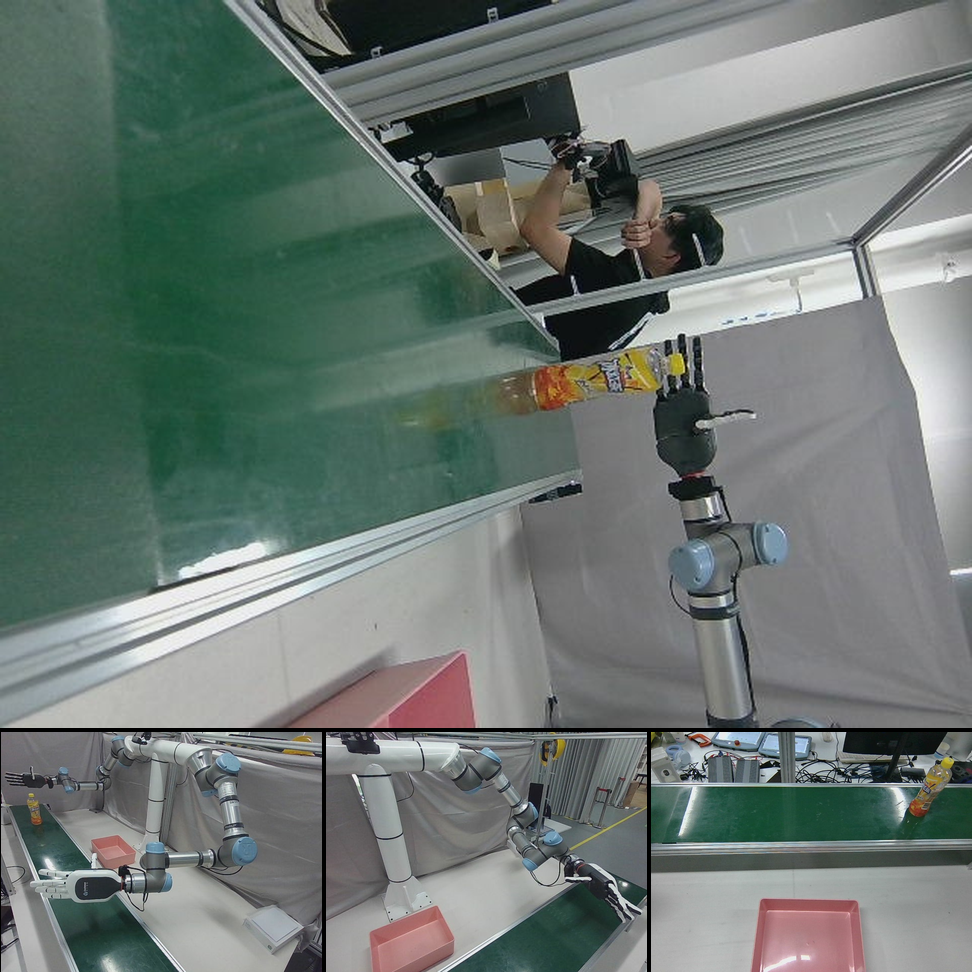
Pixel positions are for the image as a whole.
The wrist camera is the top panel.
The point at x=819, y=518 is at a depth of 1.56 metres.
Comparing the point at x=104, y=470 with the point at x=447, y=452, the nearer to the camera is the point at x=104, y=470.
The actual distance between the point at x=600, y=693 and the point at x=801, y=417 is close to 0.79 metres.
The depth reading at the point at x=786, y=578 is 1.57 metres.
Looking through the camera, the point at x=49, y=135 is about 0.20 metres away.
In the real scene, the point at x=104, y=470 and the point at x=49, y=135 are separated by 0.10 metres, point to point.
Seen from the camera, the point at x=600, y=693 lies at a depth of 1.64 metres.
